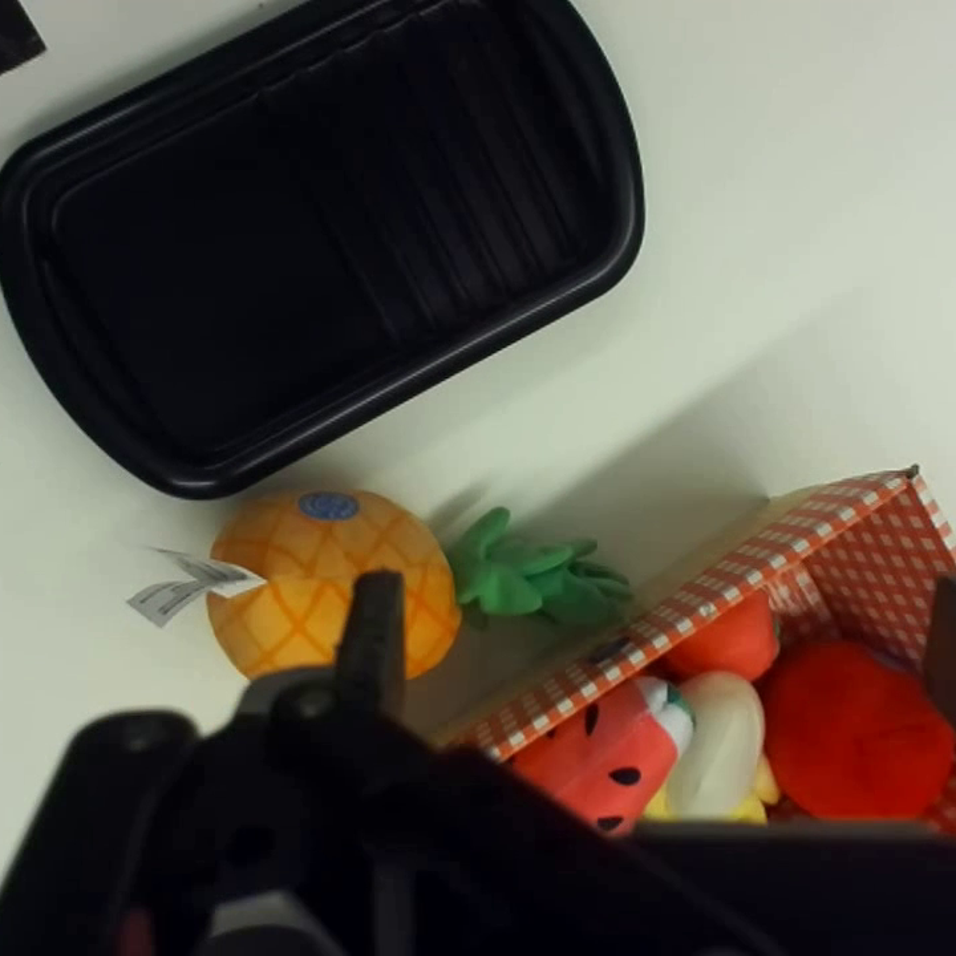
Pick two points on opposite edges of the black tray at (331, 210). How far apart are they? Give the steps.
Physical size ≈ 25.9 cm
Opposite edges: (37, 365), (610, 72)
Size in the image = sqrt((610 - 37)^2 + (365 - 72)^2) = 644 px
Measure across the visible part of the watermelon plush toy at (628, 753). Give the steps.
Physical size ≈ 3.9 cm
Opposite edges: (574, 715), (664, 779)
Size in the image = sqrt((664 - 574)^2 + (779 - 715)^2) = 110 px
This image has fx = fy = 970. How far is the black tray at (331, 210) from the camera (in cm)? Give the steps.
Distance from the camera = focal length * physical size / size in the image = 970 * 25.9 / 644 = 39.0 cm
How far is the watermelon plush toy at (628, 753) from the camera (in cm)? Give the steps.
Distance from the camera = focal length * physical size / size in the image = 970 * 3.9 / 110 = 34.4 cm
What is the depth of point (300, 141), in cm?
40.5
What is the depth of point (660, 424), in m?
0.449
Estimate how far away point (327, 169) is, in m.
0.408
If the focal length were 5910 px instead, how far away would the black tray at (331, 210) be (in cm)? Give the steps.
Distance from the camera = focal length * physical size / size in the image = 5910 * 25.9 / 644 = 237.7 cm
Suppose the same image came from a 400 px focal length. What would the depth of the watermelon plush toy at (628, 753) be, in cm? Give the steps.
Distance from the camera = focal length * physical size / size in the image = 400 * 3.9 / 110 = 14.2 cm
